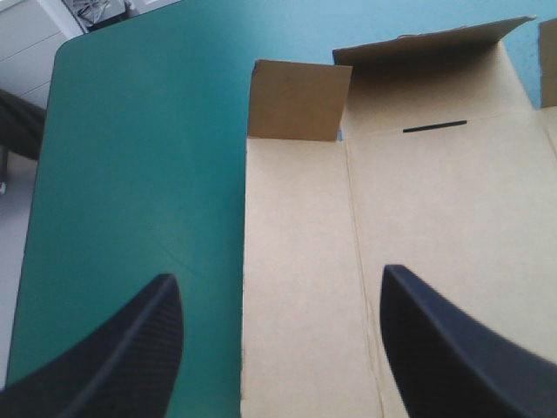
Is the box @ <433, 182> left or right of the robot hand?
Pretty sure it's right.
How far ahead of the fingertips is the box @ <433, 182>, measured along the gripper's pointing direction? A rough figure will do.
Looks like 27 cm.
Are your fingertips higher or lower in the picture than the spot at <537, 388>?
The fingertips are higher in the picture.
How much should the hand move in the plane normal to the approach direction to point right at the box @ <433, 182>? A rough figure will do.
It's 15 cm right and 7 cm down in the gripper's frame.
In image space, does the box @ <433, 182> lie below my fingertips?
No.
